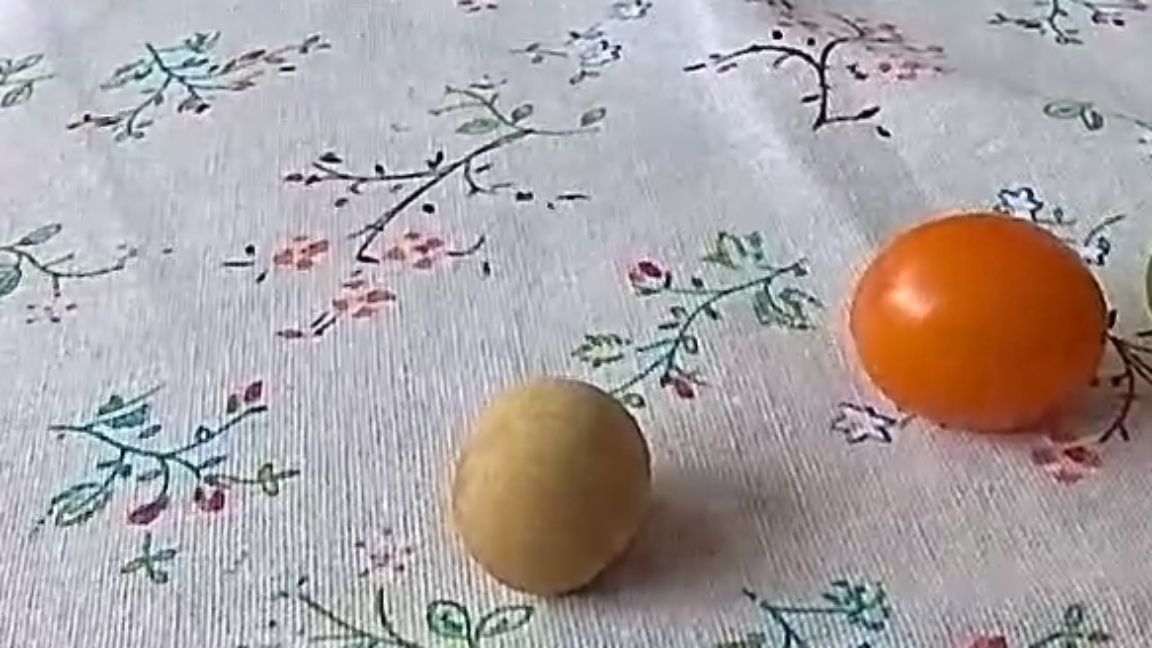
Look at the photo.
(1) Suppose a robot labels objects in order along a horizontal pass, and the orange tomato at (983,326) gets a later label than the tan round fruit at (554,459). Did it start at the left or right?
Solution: left
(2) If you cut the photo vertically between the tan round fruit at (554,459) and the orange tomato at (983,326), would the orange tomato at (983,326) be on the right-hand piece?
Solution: yes
